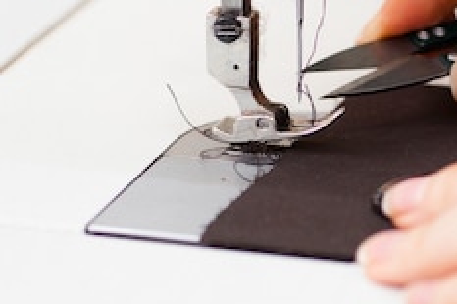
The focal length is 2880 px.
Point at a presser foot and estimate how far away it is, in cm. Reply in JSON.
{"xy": [267, 130], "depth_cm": 65.2}
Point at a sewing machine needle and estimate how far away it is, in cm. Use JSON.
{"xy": [301, 44], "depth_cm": 64.2}
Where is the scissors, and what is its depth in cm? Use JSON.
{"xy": [438, 44], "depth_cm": 69.6}
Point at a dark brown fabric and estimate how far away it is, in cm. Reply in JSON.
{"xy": [363, 163], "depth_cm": 64.7}
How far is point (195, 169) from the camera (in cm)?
64.6
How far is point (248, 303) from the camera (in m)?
0.584
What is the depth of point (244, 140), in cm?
65.3
